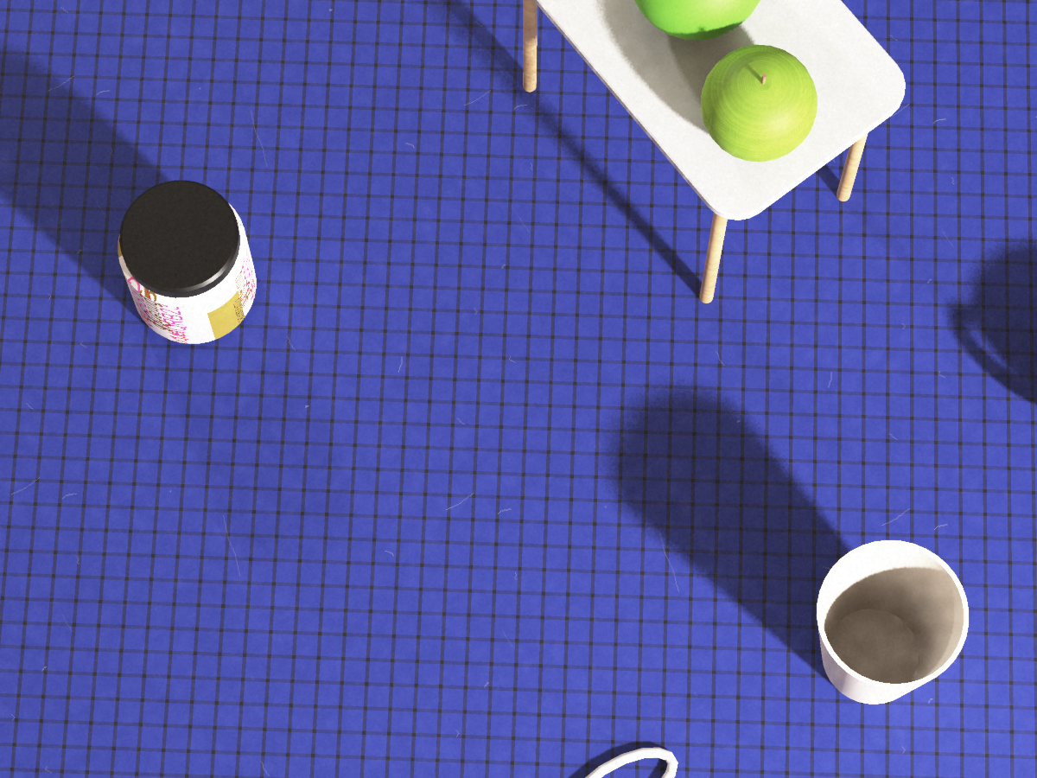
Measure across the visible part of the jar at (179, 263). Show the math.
True size ≈ 8.0 cm
Edge pixels: (128, 283), (246, 239)
Apparent size = √((246 - 128)² + (283 - 239)²) = 126 px
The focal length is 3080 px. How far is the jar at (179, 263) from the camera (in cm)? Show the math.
Distance from the camera = focal length × true size / apparent size = 3080 × 8.0 / 126 = 195.6 cm
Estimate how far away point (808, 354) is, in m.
2.021
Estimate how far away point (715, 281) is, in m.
1.994
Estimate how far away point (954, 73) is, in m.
2.080
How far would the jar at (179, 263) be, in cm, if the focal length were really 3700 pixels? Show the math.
Distance from the camera = focal length × true size / apparent size = 3700 × 8.0 / 126 = 234.9 cm
